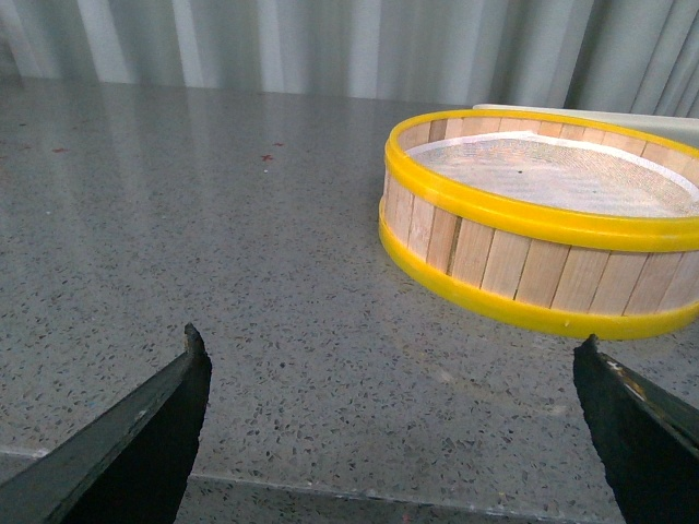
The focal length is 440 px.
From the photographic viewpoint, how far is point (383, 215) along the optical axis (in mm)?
294

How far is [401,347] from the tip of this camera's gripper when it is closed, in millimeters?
114

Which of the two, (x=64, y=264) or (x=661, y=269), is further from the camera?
(x=64, y=264)

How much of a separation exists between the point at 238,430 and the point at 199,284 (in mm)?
107

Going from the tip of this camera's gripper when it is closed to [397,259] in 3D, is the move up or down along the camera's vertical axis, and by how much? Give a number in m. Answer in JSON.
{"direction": "up", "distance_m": 0.027}

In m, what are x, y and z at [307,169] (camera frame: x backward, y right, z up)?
(-0.422, -0.040, 0.096)

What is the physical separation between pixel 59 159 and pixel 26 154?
40 millimetres

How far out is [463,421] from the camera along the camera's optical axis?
17.7 cm

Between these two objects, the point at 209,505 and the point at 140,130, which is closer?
the point at 209,505

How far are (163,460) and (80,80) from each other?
0.91m

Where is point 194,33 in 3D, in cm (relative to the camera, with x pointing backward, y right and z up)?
(-69.2, -24.7, 37.7)

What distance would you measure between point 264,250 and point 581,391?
0.728ft

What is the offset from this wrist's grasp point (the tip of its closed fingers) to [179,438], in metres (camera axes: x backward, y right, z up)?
(0.018, -0.042, -0.011)

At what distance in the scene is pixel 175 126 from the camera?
0.54 meters

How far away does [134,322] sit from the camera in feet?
0.72

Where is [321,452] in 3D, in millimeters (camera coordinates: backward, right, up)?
(-163, -10, -69)

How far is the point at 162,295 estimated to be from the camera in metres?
0.24

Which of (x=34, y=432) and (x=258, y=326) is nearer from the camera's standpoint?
(x=34, y=432)

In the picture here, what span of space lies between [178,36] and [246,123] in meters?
0.28

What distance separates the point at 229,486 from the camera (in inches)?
6.03

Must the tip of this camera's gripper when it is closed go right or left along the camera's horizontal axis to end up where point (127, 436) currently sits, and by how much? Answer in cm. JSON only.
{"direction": "left", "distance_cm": 4.4}

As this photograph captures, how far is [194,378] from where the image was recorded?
89 millimetres

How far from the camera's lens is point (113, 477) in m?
0.07

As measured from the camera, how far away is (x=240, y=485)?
0.501 feet

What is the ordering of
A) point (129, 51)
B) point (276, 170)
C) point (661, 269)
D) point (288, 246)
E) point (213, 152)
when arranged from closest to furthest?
point (661, 269), point (288, 246), point (276, 170), point (213, 152), point (129, 51)

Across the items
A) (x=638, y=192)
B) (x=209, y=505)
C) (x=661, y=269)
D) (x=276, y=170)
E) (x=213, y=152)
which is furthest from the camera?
(x=213, y=152)

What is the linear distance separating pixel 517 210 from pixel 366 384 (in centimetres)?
10.7
